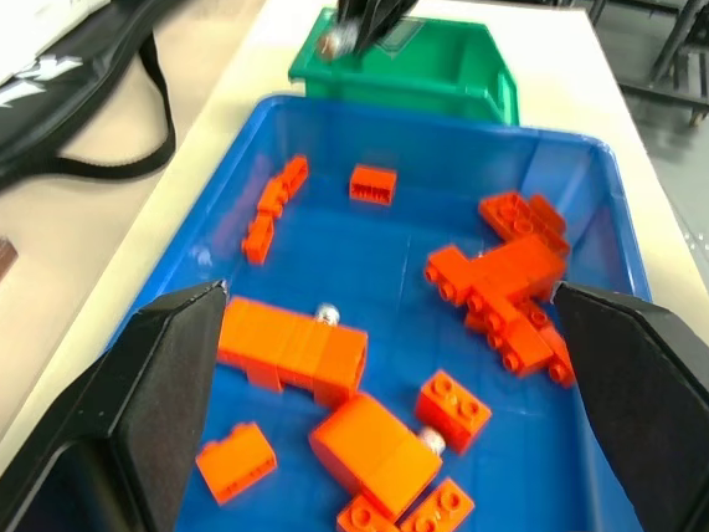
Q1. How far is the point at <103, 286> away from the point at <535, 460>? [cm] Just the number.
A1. 24.9

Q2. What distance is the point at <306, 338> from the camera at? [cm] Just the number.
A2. 23.0

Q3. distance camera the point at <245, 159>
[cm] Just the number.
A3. 28.7

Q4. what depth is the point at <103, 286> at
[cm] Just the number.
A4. 28.4

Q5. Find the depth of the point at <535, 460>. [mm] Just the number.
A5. 222

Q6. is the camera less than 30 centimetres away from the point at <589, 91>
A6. no

